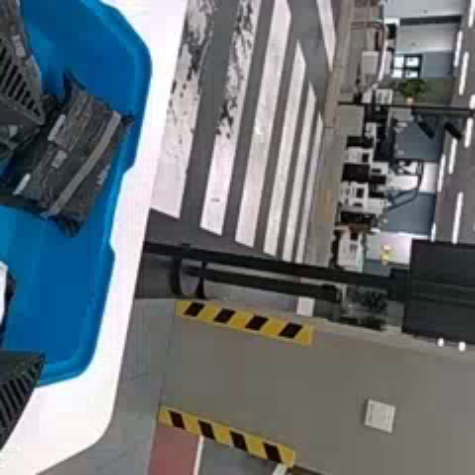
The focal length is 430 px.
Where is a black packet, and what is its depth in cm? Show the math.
Pixel: (52, 183)
Endpoints: (33, 212), (104, 103)
Size in the image = √((104 - 33)² + (212 - 103)²) = 130 px
True size ≈ 11.6 cm
Depth = focal length · true size / size in the image = 430 · 11.6 / 130 = 38.4 cm
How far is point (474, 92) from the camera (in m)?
9.041
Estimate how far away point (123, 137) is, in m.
0.409
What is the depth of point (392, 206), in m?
9.846
